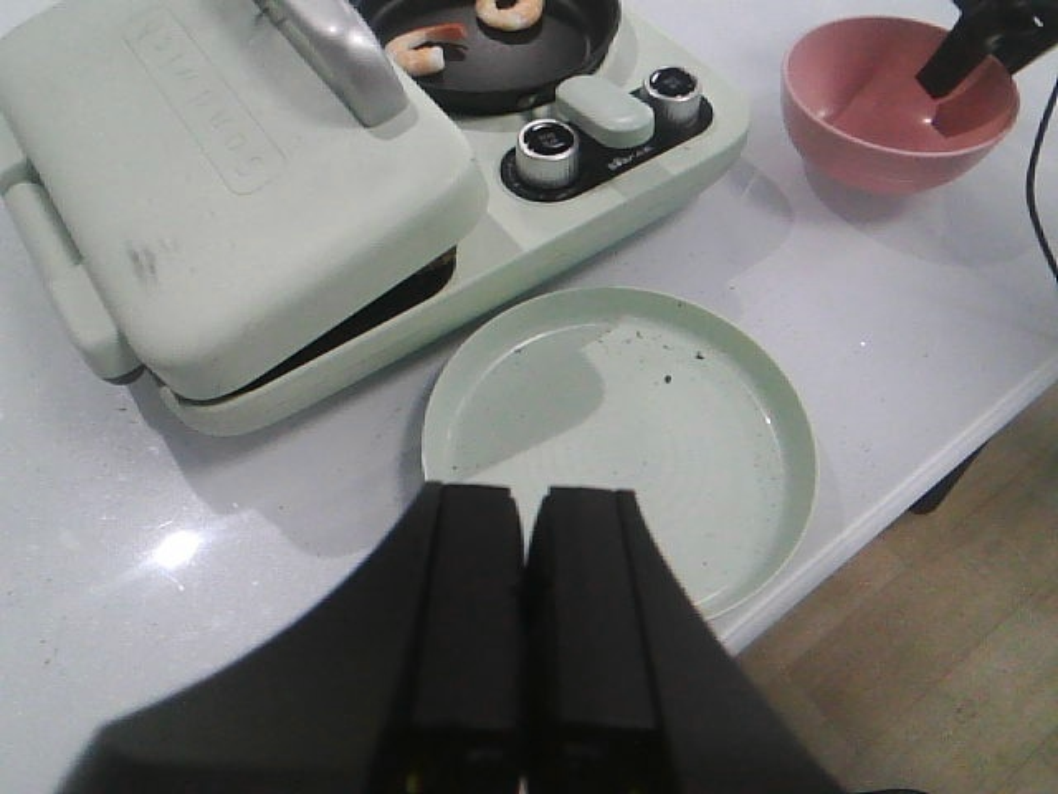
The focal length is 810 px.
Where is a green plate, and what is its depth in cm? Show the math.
Pixel: (607, 387)
Edges: (465, 344), (809, 513)
Apparent size = √((809 - 465)² + (513 - 344)²) = 383 px
Physical size ≈ 18.3 cm
Distance = focal length × physical size / apparent size = 810 × 18.3 / 383 = 38.7 cm
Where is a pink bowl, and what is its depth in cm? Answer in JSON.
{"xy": [862, 119], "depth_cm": 52.7}
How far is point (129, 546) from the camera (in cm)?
37.2
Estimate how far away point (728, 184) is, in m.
0.513
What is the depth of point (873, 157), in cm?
45.5
